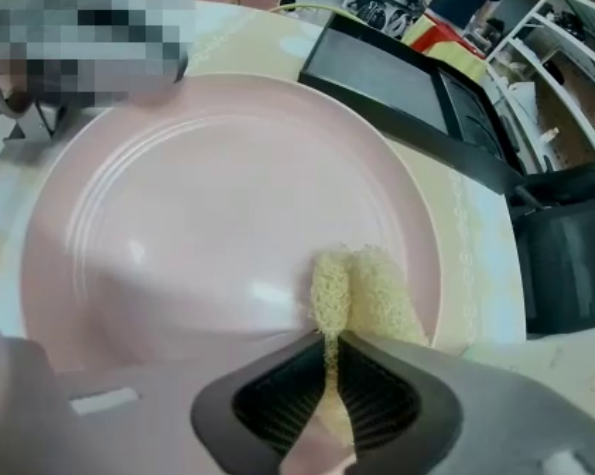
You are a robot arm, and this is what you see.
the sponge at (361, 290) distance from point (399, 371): 2.0 inches
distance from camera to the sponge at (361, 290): 4.4 inches
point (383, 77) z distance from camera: 9.1 inches
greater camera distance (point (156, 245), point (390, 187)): Point (390, 187)
